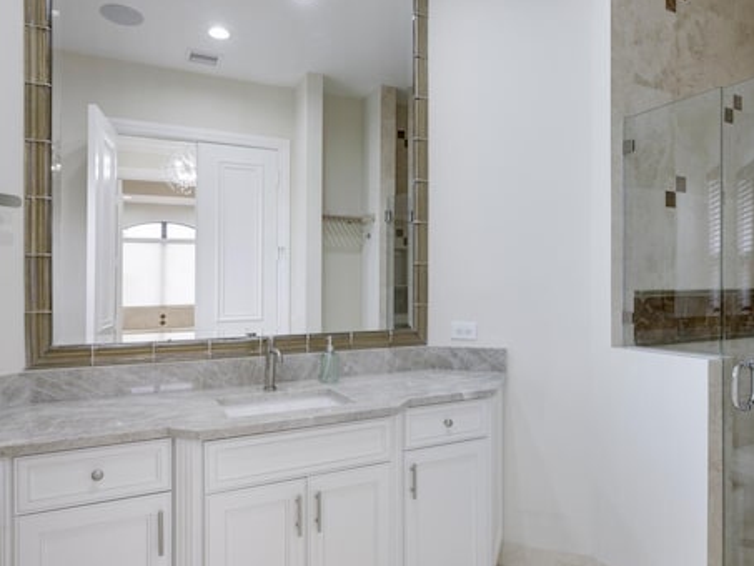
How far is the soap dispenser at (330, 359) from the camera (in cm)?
228.5
